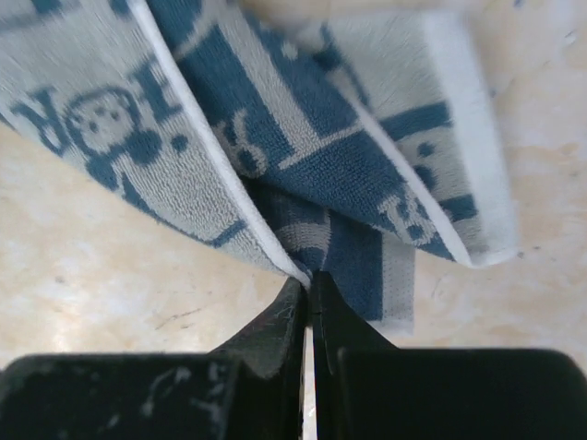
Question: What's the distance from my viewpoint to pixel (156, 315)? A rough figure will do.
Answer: 228 millimetres

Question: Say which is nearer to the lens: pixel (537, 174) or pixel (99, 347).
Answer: Pixel (537, 174)

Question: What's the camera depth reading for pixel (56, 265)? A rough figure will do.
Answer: 228 millimetres

